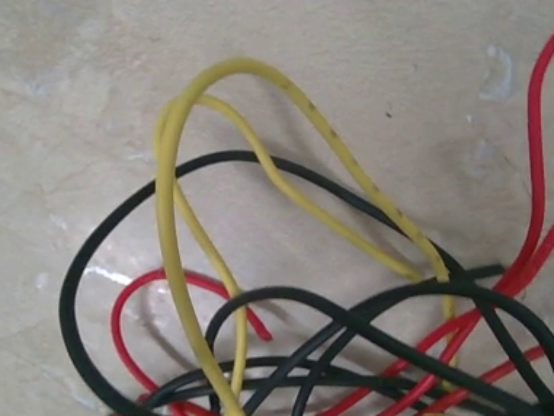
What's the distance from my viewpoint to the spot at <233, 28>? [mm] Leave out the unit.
174
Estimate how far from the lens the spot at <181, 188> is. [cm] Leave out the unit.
18.2
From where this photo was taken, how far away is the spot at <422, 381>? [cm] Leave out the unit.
15.7
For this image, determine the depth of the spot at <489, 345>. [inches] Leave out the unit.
6.4
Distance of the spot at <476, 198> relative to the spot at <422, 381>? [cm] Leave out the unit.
5.3
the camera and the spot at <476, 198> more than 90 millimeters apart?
Yes.
